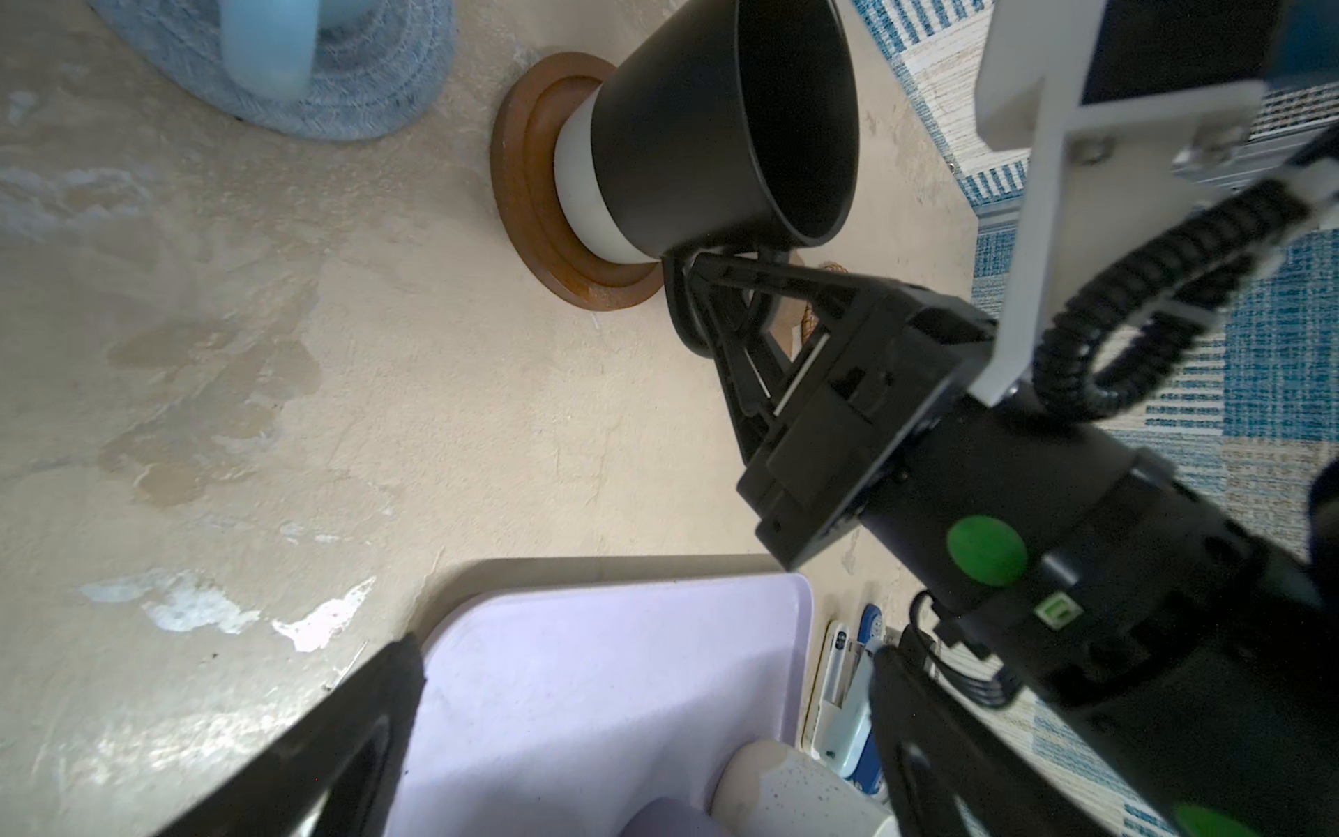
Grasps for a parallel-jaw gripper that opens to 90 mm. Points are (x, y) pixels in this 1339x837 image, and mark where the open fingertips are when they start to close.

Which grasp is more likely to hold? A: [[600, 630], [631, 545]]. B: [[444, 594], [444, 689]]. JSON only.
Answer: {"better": "A", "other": "off_balance"}

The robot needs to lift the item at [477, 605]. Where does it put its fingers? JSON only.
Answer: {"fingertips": [[626, 617], [630, 552]]}

